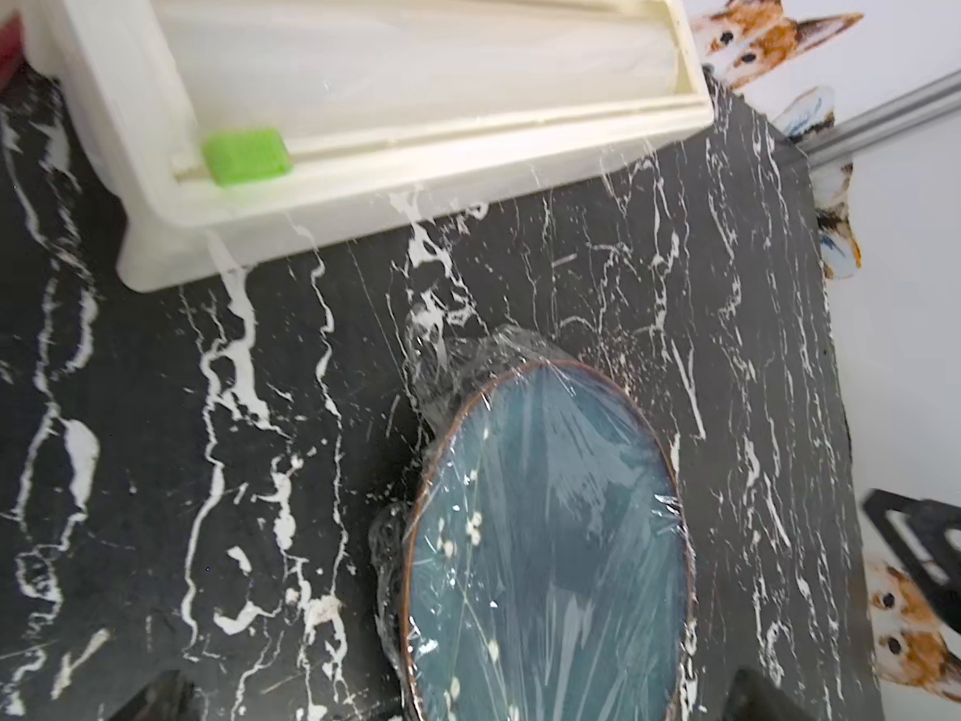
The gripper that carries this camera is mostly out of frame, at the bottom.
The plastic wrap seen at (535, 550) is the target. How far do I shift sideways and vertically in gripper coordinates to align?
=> 38 millimetres right / 105 millimetres down
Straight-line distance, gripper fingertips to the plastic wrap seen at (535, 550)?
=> 189 millimetres
